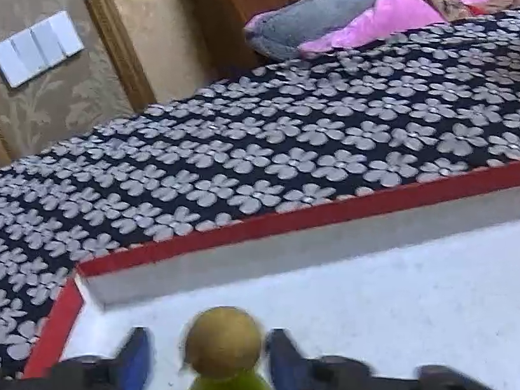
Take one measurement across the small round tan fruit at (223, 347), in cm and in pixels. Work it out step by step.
Physical span ≈ 2.4 cm
Endpoints: (223, 306), (223, 379)
Span in pixels = 379 - 306 = 73 px
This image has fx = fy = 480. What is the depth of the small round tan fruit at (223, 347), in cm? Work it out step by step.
Distance from the camera = focal length * physical span / span in pixels = 480 * 2.4 / 73 = 15.8 cm
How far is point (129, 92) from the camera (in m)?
0.987
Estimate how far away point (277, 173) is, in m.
0.340
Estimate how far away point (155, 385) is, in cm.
21.8
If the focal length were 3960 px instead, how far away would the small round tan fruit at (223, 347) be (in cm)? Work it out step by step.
Distance from the camera = focal length * physical span / span in pixels = 3960 * 2.4 / 73 = 130.2 cm
